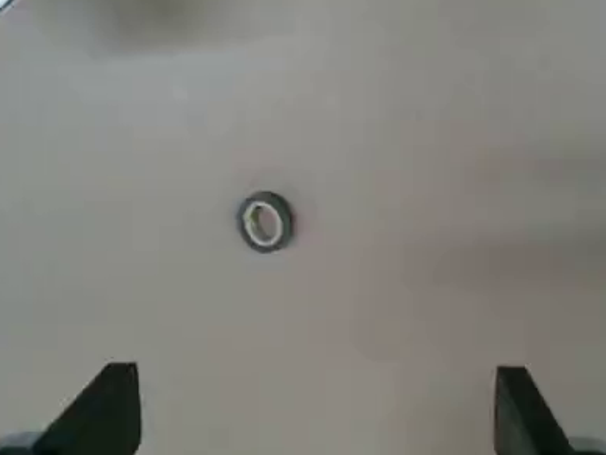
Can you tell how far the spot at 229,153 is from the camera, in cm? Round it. around 57 cm
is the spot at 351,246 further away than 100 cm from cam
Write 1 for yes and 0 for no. 0
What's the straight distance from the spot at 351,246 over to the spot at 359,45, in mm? around 186 mm
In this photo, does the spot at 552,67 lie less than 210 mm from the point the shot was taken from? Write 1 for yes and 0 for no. 0
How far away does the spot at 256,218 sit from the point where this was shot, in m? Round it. around 0.57 m
